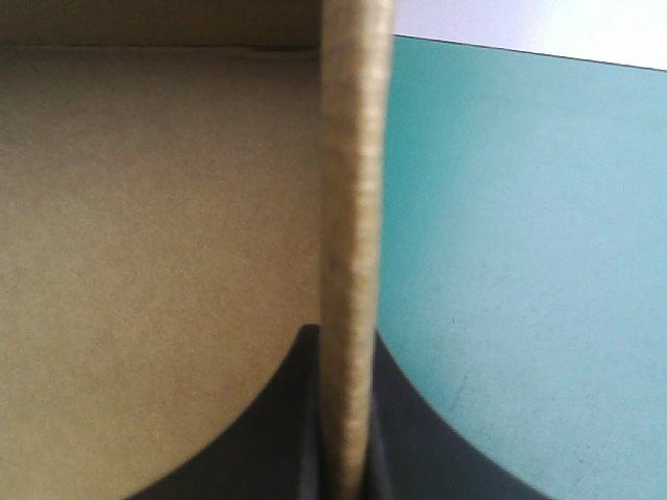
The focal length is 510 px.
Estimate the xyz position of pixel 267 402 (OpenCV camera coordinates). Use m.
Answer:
(-0.011, 0.029, 0.084)

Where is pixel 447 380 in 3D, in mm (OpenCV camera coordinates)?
(78, 105, 349)

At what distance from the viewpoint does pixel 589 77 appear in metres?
0.425

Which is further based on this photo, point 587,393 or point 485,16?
point 485,16

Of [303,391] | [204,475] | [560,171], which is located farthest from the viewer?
[560,171]

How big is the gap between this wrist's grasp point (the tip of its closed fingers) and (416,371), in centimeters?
25.0

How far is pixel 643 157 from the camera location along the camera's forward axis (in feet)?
1.266

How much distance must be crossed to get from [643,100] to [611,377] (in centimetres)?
21.9

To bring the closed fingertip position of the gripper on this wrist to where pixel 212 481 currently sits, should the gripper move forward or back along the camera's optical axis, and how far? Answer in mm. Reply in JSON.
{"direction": "back", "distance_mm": 61}

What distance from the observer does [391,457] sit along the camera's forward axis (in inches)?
2.72

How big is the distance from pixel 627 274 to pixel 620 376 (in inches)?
2.75

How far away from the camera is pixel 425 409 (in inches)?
3.30

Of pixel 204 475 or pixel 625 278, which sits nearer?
pixel 204 475

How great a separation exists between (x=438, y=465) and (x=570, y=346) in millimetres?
314

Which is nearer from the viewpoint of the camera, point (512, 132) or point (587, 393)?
point (587, 393)

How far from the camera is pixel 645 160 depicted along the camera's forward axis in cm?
38.4

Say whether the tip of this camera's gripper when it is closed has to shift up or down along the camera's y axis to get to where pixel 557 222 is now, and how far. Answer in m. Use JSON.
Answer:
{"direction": "up", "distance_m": 0.035}

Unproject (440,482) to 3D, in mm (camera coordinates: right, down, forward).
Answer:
(13, 31, 63)

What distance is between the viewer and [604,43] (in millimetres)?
436

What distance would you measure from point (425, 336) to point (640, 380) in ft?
0.440

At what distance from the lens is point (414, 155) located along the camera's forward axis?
43.0 cm

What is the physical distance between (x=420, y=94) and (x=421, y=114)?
22 mm

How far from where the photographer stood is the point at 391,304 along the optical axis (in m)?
0.381

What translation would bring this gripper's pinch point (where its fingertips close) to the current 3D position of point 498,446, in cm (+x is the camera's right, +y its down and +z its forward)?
(10.3, 10.7, 20.4)

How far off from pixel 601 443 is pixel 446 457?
30.5 centimetres

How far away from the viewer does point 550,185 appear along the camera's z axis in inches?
15.46

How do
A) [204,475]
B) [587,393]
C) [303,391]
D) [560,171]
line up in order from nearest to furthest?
[204,475], [303,391], [587,393], [560,171]
